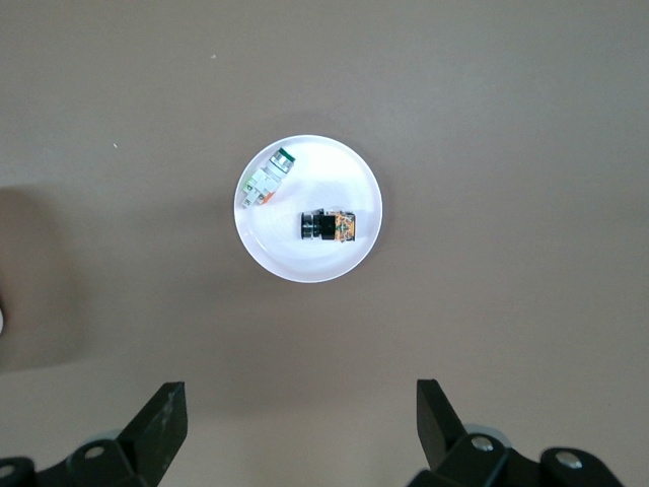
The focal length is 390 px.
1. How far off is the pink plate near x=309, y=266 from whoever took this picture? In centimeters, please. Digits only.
51.6
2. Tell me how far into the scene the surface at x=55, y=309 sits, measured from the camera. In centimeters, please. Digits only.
54.6
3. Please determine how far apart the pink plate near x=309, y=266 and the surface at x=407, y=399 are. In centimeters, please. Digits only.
24.3
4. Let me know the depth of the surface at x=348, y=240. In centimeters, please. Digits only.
49.2
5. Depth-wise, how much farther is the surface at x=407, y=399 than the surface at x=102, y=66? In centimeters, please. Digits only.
9.3
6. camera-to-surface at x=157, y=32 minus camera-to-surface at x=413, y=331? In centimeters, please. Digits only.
-7.8
